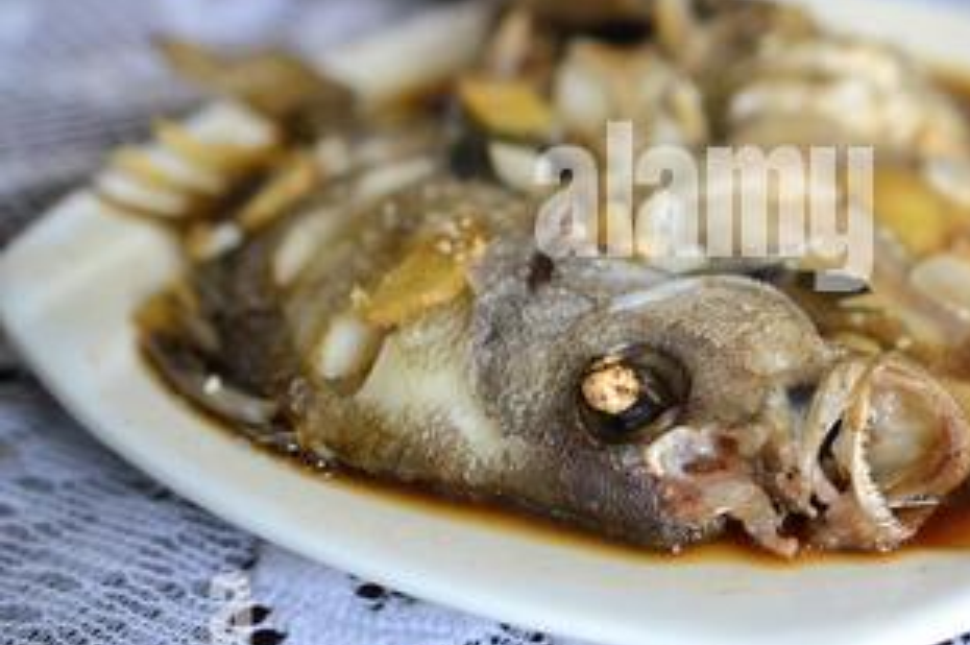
What depth does the camera see the fish head at? Use centimetres. Digits only.
49.9
In three-dimensional space, how far apart are the fish head near column 708, row 408 and the steam-cooked seafood dish near column 617, row 286? Use centimetres. Digits only.
3.7
